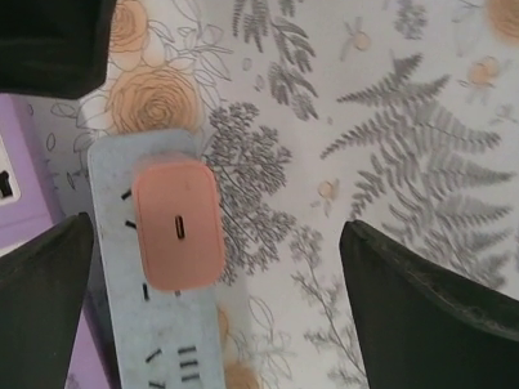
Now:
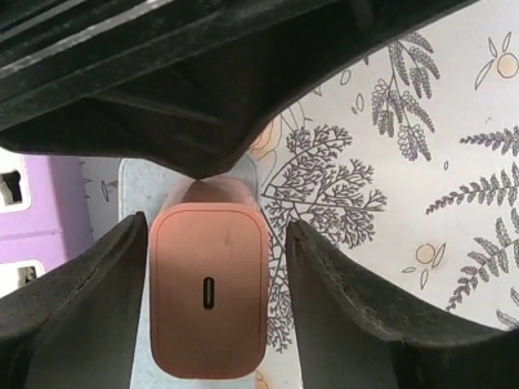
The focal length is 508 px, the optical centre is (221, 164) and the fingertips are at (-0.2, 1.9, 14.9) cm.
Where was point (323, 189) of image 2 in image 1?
[243, 153]
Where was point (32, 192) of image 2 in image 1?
[20, 186]
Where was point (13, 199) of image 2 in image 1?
[3, 194]
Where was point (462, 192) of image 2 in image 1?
[344, 139]
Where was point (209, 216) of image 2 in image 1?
[172, 172]
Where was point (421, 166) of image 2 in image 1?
[312, 124]
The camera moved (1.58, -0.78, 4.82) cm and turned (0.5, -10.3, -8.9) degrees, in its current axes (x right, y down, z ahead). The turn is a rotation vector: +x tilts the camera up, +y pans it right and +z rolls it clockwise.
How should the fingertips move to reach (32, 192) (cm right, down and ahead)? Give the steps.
Same point in image 1: (20, 186)
Lens distortion: small
With the camera's turn undone = (20, 186) rotated by (-0.5, 10.3, 8.9) degrees = (118, 166)
Parallax in x = 118 - 32 = 86 px
Pixels from centre = 118 - 221 = -103 px
Depth = (focal length * move right - pixels from centre * move ahead) / parallax = (508 * 1.58 - (-103) * 4.82) / 86 = (802.64 - (-496.46)) / 86 = 1299.1 / 86 = 15.1 cm
Right of the camera = (x - centre x) * depth / focal length = (32 - 221) * 15.1 / 508 = -5.6 cm
Down from the camera = (y - centre y) * depth / focal length = (192 - 164) * 15.1 / 508 = 0.8 cm
From the fingertips = (right, down, depth) - fingertips = (-5.6, 0.8, 15.1) - (-0.2, 1.9, 14.9) = (-5.4, -1.1, 0.2) cm
Would the fingertips close on that exact spot? no
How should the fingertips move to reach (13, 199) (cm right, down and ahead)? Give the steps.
Same point in image 1: (3, 194)
Lens distortion: small
With the camera's turn undone = (3, 194) rotated by (-0.5, 10.3, 8.9) degrees = (102, 171)
Parallax in x = 102 - 13 = 89 px
Pixels from centre = 102 - 221 = -119 px
Depth = (focal length * move right - pixels from centre * move ahead) / parallax = (508 * 1.58 - (-119) * 4.82) / 89 = (802.64 - (-573.58)) / 89 = 1376.22 / 89 = 15.5 cm
Right of the camera = (x - centre x) * depth / focal length = (13 - 221) * 15.5 / 508 = -6.3 cm
Down from the camera = (y - centre y) * depth / focal length = (199 - 164) * 15.5 / 508 = 1.1 cm
From the fingertips = (right, down, depth) - fingertips = (-6.3, 1.1, 15.5) - (-0.2, 1.9, 14.9) = (-6.1, -0.8, 0.6) cm
Would the fingertips close on that exact spot? no
